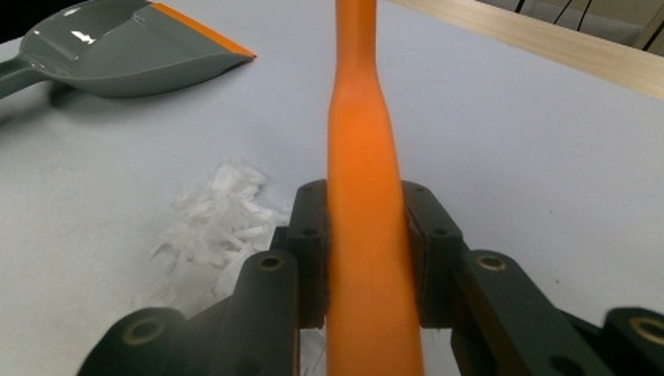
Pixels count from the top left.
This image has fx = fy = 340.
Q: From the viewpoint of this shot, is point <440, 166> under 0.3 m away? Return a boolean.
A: True
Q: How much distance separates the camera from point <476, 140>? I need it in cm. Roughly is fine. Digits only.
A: 23
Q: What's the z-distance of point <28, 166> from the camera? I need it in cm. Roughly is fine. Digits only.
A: 24
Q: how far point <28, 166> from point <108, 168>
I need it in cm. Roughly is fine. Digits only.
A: 6
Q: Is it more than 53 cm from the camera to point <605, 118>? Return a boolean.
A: False
